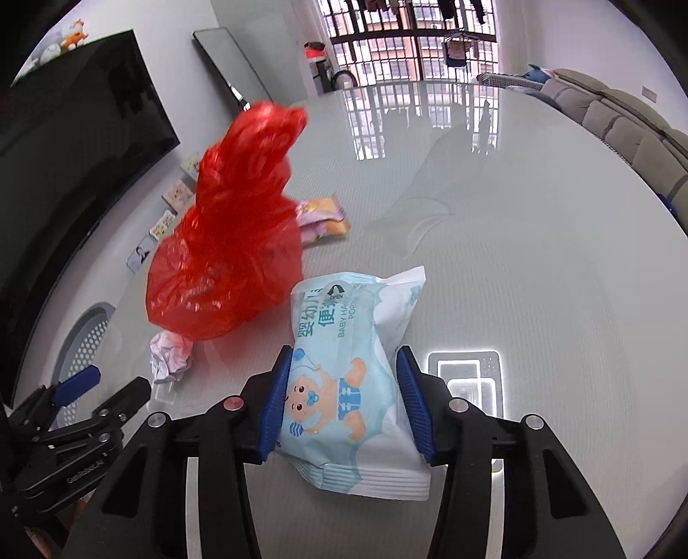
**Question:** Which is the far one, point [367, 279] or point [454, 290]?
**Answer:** point [454, 290]

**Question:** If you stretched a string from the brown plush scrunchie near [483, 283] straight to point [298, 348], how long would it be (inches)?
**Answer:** brown plush scrunchie not visible

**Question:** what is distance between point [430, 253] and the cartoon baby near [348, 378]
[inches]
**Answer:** 5.1 inches

